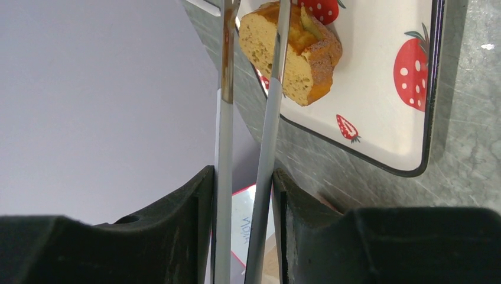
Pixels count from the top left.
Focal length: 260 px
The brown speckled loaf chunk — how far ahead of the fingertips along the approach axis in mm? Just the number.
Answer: 121
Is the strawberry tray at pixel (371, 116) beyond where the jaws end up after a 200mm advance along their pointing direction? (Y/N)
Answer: N
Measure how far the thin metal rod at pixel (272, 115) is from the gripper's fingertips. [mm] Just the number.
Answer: 37
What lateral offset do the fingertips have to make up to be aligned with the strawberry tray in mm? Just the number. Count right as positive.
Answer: 136
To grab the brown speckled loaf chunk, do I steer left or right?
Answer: right
